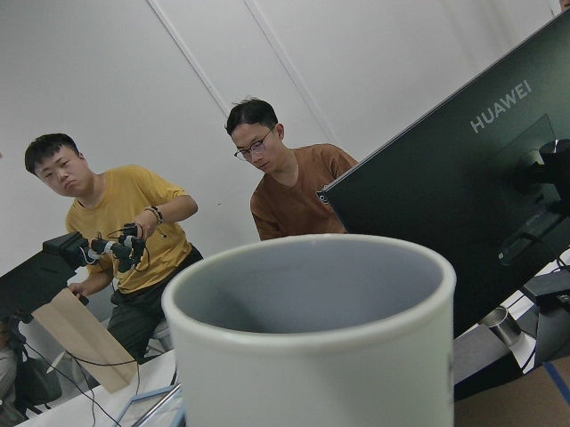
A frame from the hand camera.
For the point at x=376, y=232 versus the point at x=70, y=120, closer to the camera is the point at x=376, y=232.
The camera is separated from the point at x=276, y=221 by 1.7 m.
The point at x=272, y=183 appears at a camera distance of 1.6 m.
